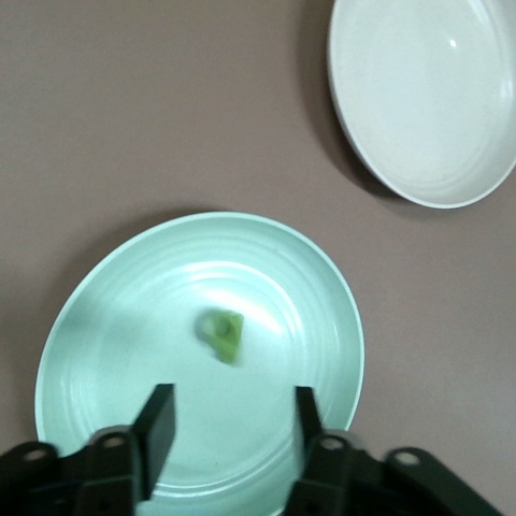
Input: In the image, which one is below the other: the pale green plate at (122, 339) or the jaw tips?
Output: the jaw tips
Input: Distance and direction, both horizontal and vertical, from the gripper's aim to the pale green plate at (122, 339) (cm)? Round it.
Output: left: 7 cm, up: 1 cm
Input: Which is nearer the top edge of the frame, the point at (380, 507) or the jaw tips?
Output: the jaw tips
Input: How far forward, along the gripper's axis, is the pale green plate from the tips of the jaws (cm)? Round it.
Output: about 7 cm
